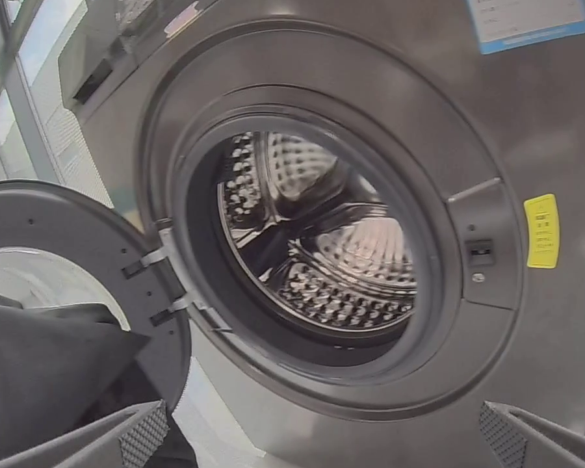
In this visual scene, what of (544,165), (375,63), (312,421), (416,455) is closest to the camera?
(544,165)

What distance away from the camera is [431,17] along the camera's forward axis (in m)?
0.177

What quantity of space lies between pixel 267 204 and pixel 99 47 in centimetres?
45.8

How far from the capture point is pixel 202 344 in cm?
54.4

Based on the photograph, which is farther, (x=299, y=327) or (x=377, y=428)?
(x=299, y=327)

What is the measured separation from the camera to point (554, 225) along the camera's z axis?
188 millimetres

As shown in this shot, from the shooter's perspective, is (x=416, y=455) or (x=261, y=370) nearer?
(x=416, y=455)

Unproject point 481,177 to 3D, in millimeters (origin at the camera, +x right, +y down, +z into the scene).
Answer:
(129, -39, 209)

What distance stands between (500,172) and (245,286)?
38.4 centimetres

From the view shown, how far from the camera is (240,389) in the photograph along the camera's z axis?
0.546m

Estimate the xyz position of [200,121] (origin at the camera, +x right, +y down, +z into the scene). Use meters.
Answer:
(-0.094, -0.114, 0.330)

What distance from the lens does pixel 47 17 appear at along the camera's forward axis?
1646 mm

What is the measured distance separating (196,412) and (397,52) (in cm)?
96.9

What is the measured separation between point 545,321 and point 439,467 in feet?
0.935

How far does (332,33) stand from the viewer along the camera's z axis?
217mm

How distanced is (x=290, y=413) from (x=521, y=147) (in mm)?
480

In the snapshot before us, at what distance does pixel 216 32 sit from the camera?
26.4 cm

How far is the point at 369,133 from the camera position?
0.245 meters

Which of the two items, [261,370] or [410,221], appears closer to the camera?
[410,221]

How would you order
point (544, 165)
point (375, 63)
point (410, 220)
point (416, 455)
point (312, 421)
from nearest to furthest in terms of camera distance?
point (544, 165), point (375, 63), point (410, 220), point (416, 455), point (312, 421)

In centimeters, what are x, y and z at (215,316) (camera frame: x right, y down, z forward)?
(-11.6, 12.2, 49.2)

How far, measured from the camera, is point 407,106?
0.715 feet

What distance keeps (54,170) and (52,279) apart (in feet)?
8.108
